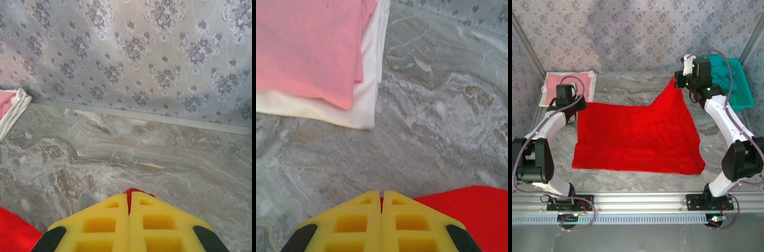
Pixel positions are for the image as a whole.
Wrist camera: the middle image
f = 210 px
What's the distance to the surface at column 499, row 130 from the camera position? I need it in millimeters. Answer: 300 millimeters
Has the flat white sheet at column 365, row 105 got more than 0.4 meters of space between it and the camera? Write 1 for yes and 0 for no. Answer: 0
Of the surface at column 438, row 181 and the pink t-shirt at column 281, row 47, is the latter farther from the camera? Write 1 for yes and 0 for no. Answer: 0
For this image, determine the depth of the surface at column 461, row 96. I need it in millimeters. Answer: 302 millimeters
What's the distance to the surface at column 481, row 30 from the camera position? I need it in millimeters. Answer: 365 millimeters
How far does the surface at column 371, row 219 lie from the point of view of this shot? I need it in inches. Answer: 2.6 inches
